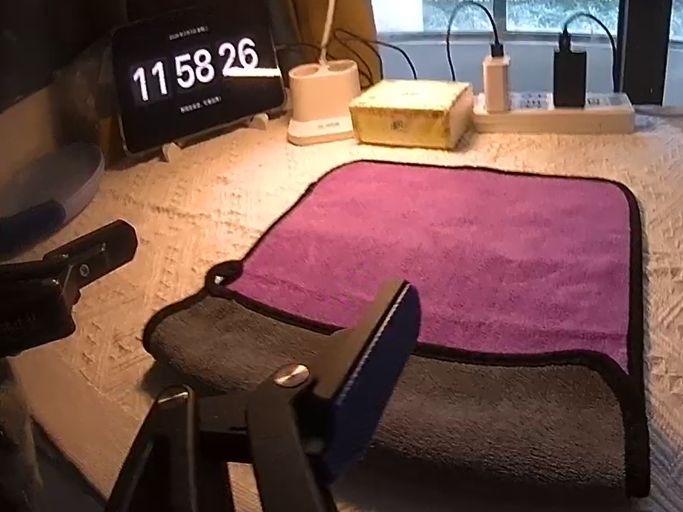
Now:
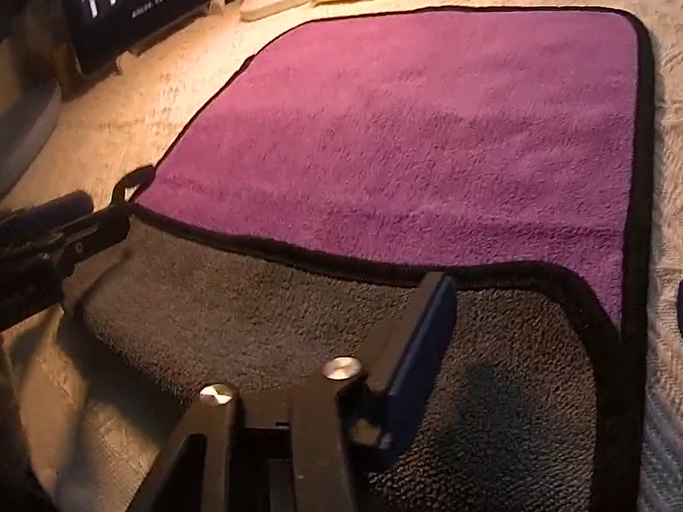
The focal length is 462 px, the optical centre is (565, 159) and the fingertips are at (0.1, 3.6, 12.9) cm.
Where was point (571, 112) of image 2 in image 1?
[587, 260]
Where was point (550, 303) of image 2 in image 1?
[590, 371]
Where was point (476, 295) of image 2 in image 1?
[542, 369]
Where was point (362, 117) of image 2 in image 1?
[433, 253]
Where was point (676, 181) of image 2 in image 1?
[657, 305]
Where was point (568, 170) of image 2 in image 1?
[589, 298]
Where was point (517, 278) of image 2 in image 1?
[568, 359]
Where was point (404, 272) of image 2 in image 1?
[491, 357]
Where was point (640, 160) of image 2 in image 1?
[634, 292]
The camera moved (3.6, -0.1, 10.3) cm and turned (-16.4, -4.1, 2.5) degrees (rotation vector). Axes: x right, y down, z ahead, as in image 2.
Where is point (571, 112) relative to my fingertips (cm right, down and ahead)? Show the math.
Match in image 1: (587, 260)
Lens distortion: small
With the camera's turn undone = (587, 260) rotated by (16.4, 4.1, -2.5) degrees = (621, 125)
Shift in x = 621 - 571 = 50 px
Pixels from centre = 621 - 565 = 56 px
Depth = (focal length * move right - pixels from centre * move ahead) / shift = (462 * 3.6 - 56 * 10.3) / 50 = (1663.2 - 576.8) / 50 = 1086.4 / 50 = 21.7 cm
Right of the camera = (x - centre x) * depth / focal length = (571 - 565) * 21.7 / 462 = 0.3 cm
Down from the camera = (y - centre y) * depth / focal length = (112 - 159) * 21.7 / 462 = -2.2 cm
Offset = (right, down, depth) - fingertips = (0.3, -2.2, 21.7) - (0.1, 3.6, 12.9) = (0.2, -5.8, 8.8) cm
Between the fingers? no
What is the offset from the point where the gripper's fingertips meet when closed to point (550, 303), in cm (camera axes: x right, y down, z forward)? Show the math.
Match in image 1: (590, 371)
Lens distortion: too large to triangulate
Depth by eye ≈ 12.8 cm
Right of the camera = (x - centre x) * depth / focal length = (550 - 565) * 12.8 / 462 = -0.4 cm
Down from the camera = (y - centre y) * depth / focal length = (303 - 159) * 12.8 / 462 = 4.0 cm
Offset = (right, down, depth) - fingertips = (-0.4, 4.0, 12.8) - (0.1, 3.6, 12.9) = (-0.5, 0.4, -0.1) cm
Between the fingers? yes
